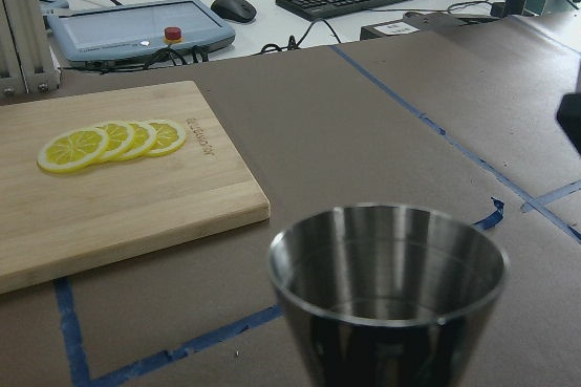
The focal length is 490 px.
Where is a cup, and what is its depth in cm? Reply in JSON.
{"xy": [388, 289], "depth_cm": 17.1}
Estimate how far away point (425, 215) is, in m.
0.17
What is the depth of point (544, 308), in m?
0.36
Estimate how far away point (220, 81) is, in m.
0.61
